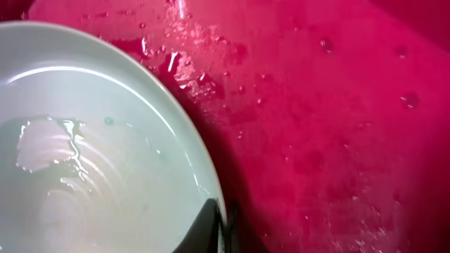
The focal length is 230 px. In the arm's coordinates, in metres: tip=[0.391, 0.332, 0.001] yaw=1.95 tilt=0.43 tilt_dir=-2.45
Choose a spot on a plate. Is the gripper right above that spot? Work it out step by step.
Plate: pixel (110, 182)
Going straight down, the gripper lands at: (224, 205)
Offset right in the picture: about -0.054 m
Offset up in the picture: about 0.008 m
Picture right, in the arm's axes = (cos(yaw), sin(yaw)) = (cos(1.95), sin(1.95)) = (-0.370, 0.929)
Picture up, in the arm's axes = (-sin(yaw), cos(yaw)) = (-0.929, -0.370)
Move = offset right * picture right + offset up * picture up = -0.054 * (-0.370, 0.929) + 0.008 * (-0.929, -0.370) = (0.013, -0.053) m
New position = tip + move = (0.391, 0.332) + (0.013, -0.053) = (0.404, 0.279) m
Length of the move = sqrt(0.013^2 + (-0.053)^2) = 0.055 m
Lined up (within 0.02 m)? 0.055 >= 0.02, so no
